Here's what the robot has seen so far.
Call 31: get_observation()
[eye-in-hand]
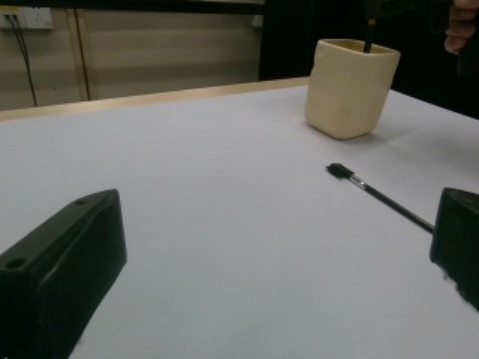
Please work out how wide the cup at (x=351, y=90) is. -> 9.6 centimeters
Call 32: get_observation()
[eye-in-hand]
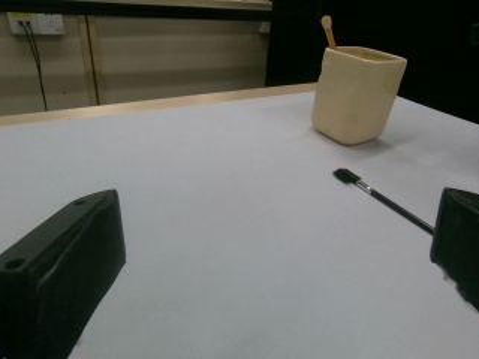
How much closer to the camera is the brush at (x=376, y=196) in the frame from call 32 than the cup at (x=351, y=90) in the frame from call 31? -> 5.7 centimeters
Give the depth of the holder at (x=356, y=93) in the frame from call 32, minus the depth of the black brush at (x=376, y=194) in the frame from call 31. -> 7.0 centimeters
